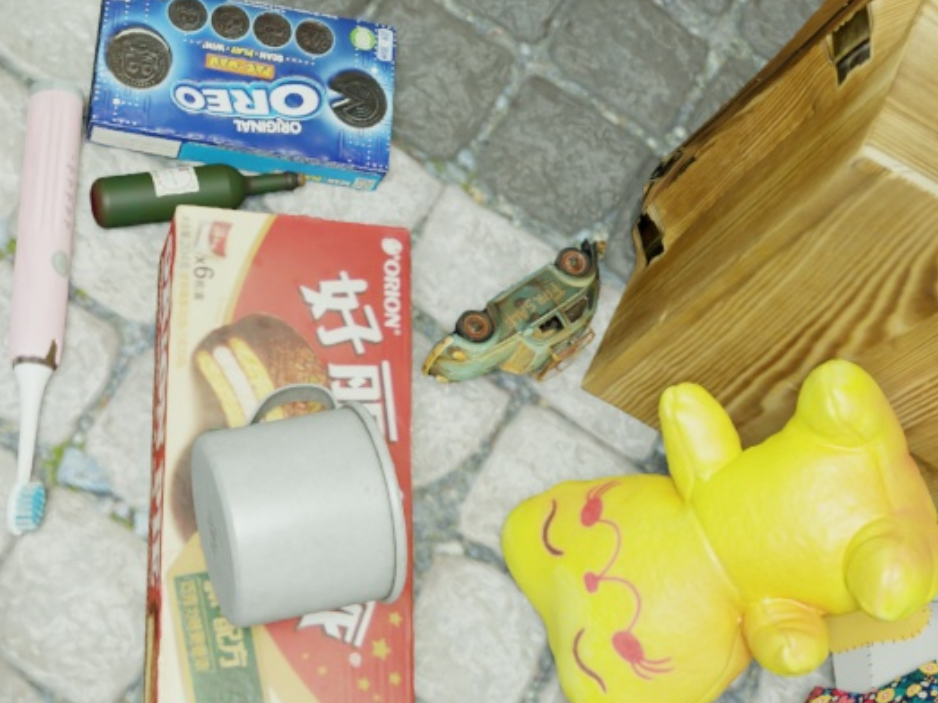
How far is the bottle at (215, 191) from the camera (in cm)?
79.6
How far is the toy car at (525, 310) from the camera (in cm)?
80.1
